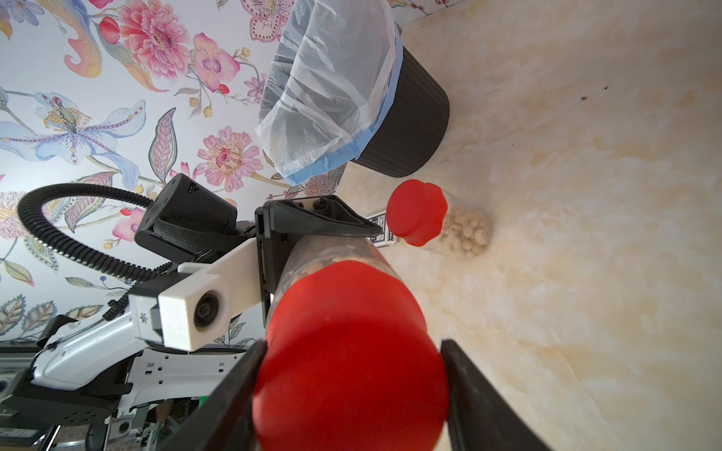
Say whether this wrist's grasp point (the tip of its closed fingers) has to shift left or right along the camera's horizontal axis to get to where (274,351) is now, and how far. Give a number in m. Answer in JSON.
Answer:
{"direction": "left", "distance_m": 0.025}

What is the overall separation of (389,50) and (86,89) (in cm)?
59.9

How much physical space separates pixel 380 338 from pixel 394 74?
1.095 feet

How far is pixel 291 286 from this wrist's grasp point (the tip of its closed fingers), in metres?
0.04

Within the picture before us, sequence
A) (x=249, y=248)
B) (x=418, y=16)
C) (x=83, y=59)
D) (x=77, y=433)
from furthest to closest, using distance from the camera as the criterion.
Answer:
(x=418, y=16) → (x=83, y=59) → (x=77, y=433) → (x=249, y=248)

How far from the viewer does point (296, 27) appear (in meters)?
0.45

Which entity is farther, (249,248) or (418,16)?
(418,16)

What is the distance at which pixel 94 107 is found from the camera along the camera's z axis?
0.51 meters

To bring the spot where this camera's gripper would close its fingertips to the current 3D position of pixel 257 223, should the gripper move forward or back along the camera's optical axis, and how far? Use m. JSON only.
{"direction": "forward", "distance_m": 0.107}

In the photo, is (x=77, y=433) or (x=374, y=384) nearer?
(x=374, y=384)

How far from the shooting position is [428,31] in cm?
56.3

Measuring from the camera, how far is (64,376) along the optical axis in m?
0.27

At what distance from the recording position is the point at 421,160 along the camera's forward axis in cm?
45.7

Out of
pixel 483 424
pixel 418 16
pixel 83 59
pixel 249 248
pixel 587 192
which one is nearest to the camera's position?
pixel 483 424

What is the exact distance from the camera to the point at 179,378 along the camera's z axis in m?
0.39

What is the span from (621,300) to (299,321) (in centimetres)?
29.6

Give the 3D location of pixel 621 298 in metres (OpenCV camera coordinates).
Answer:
(0.240, 0.069, 0.225)

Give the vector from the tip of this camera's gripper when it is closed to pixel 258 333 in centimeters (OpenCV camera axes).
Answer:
(-32.1, 32.3, 76.5)

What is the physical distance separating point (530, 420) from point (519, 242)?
0.562ft

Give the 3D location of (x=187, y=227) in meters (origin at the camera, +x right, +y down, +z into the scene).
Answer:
(-0.139, 0.009, 0.212)

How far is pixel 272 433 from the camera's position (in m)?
0.07

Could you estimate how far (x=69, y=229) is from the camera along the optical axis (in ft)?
1.82

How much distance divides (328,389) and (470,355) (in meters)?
0.31

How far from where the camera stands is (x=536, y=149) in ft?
1.03

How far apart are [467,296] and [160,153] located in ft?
2.26

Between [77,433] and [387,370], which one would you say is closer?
[387,370]

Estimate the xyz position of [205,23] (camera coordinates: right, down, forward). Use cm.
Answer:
(-31.6, -38.6, 54.2)
